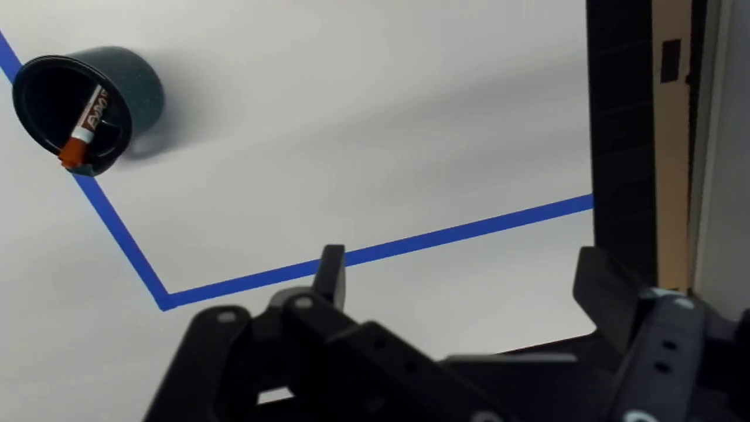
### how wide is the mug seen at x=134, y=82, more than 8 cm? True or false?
true

